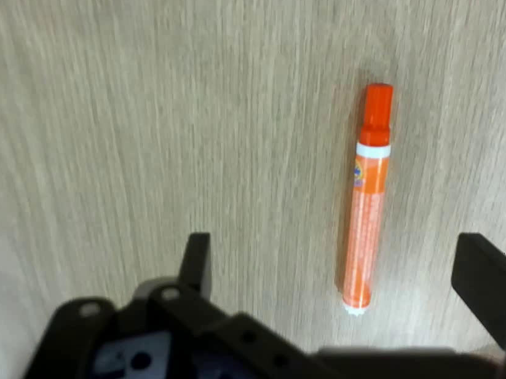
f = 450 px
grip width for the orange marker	1.5cm.
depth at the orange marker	21.4cm.
